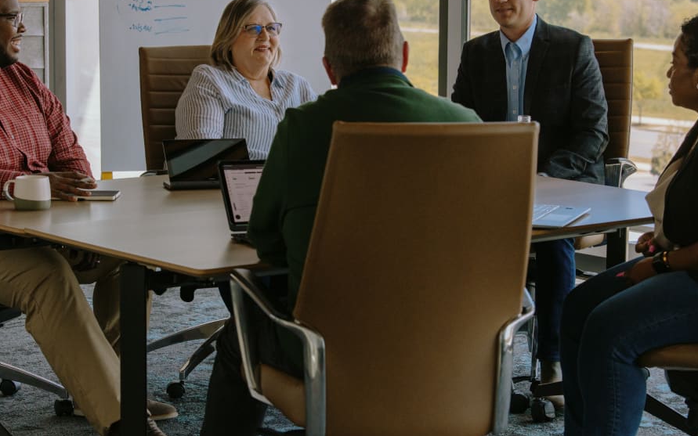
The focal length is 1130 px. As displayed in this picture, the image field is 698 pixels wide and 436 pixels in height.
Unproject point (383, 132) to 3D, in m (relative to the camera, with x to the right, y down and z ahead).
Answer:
(0.05, -0.14, 1.80)

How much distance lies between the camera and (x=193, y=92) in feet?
12.4

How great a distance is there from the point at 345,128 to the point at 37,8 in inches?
171

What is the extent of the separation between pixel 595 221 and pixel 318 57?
310cm

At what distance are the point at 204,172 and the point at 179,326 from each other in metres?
1.28

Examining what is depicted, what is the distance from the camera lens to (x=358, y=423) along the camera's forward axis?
1.98m

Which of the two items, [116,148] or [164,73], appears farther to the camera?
[116,148]

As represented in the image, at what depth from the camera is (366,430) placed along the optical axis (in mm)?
1985

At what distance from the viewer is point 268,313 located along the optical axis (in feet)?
6.66

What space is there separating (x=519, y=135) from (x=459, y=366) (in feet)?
1.37

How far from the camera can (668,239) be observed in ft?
8.51

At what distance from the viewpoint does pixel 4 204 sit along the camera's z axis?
2857mm

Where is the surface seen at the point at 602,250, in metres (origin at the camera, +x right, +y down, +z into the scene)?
(1.19, 0.15, 5.32)

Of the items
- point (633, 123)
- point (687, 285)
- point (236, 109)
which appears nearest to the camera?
point (687, 285)

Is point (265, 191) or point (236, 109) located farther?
point (236, 109)

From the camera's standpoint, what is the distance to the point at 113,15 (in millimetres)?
5328

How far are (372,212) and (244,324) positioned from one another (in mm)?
470

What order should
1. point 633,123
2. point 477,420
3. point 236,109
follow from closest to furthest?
point 477,420 < point 236,109 < point 633,123

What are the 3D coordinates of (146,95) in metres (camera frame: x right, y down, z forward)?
(-0.72, -0.43, 3.98)

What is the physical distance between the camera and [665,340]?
96.8 inches

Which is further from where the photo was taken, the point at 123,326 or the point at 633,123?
the point at 633,123

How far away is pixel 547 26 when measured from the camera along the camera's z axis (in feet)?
13.1

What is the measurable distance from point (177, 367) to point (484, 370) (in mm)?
2022
